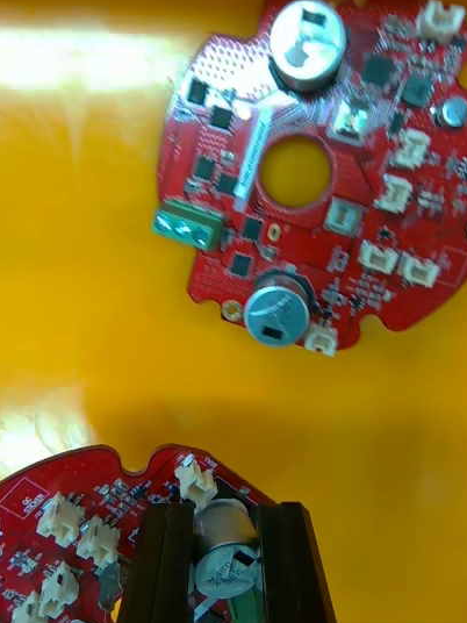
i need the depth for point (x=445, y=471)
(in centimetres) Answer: 16.2 centimetres.
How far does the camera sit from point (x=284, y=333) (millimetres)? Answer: 115 millimetres.
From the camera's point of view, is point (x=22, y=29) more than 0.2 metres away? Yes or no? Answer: No.
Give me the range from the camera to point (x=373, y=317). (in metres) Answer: 0.142 metres.
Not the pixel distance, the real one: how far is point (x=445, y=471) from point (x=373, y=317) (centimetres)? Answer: 6.6 centimetres.
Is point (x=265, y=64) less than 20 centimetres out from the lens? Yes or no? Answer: Yes.
